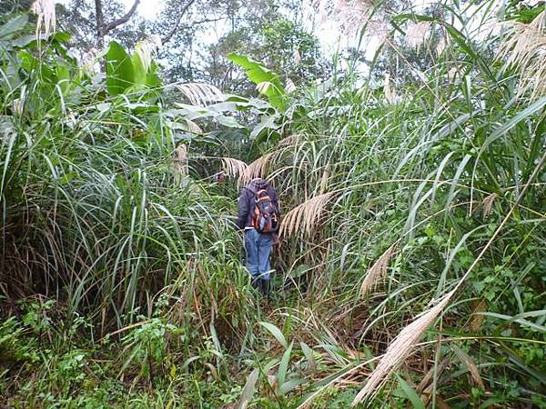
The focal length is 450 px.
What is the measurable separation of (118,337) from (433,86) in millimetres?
2269

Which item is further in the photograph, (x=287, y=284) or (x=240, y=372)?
(x=287, y=284)

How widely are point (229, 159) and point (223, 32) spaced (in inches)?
466

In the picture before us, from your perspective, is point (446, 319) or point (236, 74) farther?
point (236, 74)

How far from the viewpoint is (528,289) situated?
5.32ft

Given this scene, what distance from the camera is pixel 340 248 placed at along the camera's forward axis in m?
3.00

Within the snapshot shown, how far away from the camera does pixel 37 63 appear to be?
9.68 feet

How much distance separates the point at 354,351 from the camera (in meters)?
2.33

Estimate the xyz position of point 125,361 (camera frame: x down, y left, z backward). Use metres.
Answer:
(0.82, 0.77, -2.35)

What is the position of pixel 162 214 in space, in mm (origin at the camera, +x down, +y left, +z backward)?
(64, 743, -3035)

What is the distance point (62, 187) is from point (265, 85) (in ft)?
9.84

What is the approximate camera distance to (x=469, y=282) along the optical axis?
1761 mm

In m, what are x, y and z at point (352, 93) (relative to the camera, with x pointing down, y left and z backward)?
(-1.00, -0.72, -4.07)

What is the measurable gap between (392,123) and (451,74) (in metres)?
0.59

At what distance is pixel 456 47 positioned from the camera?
7.54 feet

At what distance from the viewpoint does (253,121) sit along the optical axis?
6719 mm

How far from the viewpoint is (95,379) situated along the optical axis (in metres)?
2.22

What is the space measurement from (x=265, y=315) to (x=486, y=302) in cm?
164

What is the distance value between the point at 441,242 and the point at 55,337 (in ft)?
6.60

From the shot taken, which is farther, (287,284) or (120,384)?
(287,284)

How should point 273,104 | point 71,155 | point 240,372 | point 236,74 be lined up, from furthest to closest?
point 236,74, point 273,104, point 71,155, point 240,372

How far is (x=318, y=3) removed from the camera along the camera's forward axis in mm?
2504

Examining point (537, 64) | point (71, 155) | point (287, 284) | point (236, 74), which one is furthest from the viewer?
point (236, 74)
